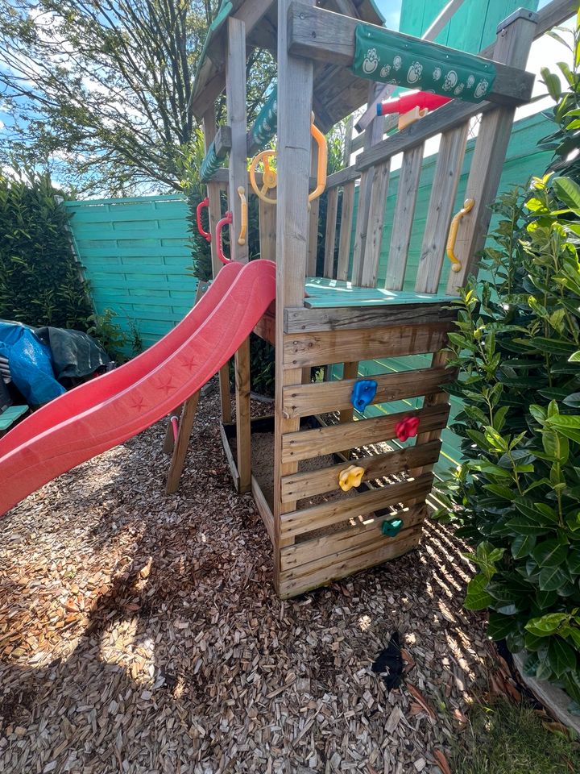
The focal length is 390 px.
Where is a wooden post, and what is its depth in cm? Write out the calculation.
Position in the image: (235, 226)
Endpoints: (235, 20), (245, 491)
Apparent size = √((245 - 235)² + (491 - 20)²) = 471 px
Physical size ≈ 268.0 cm
Depth = focal length · physical size / apparent size = 390 · 268.0 / 471 = 221.9 cm
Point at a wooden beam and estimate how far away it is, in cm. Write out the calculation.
Position in the image: (213, 247)
Endpoints: (208, 110), (225, 419)
Apparent size = √((225 - 208)² + (419 - 110)²) = 309 px
Physical size ≈ 224.4 cm
Depth = focal length · physical size / apparent size = 390 · 224.4 / 309 = 283.2 cm
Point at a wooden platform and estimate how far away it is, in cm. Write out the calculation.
Position in the image: (362, 296)
Endpoints: (306, 293), (456, 299)
Apparent size = √((456 - 306)² + (299 - 293)²) = 150 px
Physical size ≈ 72.1 cm
Depth = focal length · physical size / apparent size = 390 · 72.1 / 150 = 187.5 cm
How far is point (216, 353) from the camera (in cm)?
167.6
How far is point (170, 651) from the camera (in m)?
1.754
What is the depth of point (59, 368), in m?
3.791
